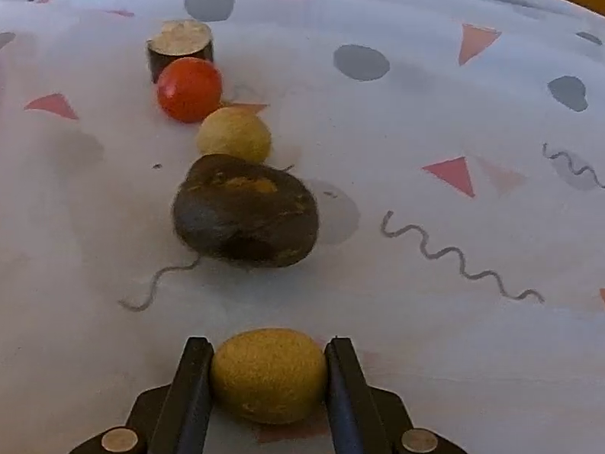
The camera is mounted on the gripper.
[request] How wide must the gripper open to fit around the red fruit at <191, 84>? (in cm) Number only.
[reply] 2.8
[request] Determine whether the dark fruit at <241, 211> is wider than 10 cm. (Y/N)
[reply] N
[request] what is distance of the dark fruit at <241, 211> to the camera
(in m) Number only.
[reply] 0.136
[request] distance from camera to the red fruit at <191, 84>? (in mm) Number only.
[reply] 192
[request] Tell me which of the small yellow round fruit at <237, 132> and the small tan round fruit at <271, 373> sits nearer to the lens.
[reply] small tan round fruit
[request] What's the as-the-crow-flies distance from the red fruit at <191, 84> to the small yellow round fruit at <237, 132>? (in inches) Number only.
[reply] 1.5
